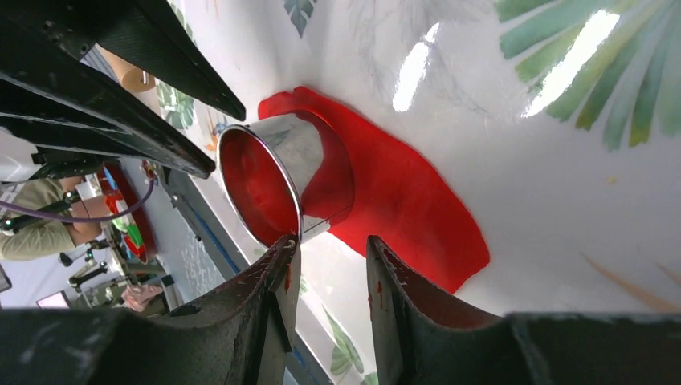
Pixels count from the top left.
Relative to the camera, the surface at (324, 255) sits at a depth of 0.232 m.
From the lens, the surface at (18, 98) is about 0.131 m away.
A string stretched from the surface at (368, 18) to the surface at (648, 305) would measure 0.133 m.
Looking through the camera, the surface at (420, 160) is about 0.141 m away.
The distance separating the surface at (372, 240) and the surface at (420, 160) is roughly 0.038 m.
